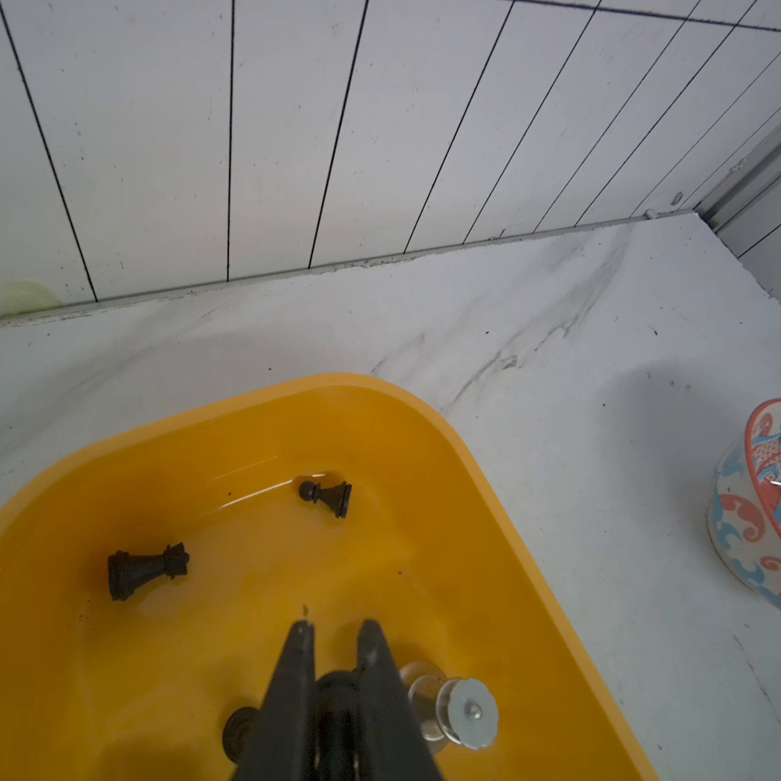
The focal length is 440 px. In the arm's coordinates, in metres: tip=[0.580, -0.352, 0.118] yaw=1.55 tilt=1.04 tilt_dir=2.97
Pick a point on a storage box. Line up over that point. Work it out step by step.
Storage box: at (452, 444)
Going straight down, the gripper lands at: (270, 659)
Offset right in the image ≈ 0.055 m
Offset up in the image ≈ 0.062 m
Image right, in the arm's axes = (cos(yaw), sin(yaw)) = (cos(1.55), sin(1.55)) = (0.021, 1.000)
Image up, in the arm's axes = (-sin(yaw), cos(yaw)) = (-1.000, 0.021)
Move = offset right × image right + offset up × image up = 0.055 × (0.021, 1.000) + 0.062 × (-1.000, 0.021) = (-0.061, 0.056) m
Target = tip + move = (0.580, -0.352) + (-0.061, 0.056) = (0.519, -0.296) m
Distance to move = √((-0.061)² + 0.056²) = 0.083 m
Lined up to begin with (within 0.02 m)? 0.083 ≥ 0.02, so no
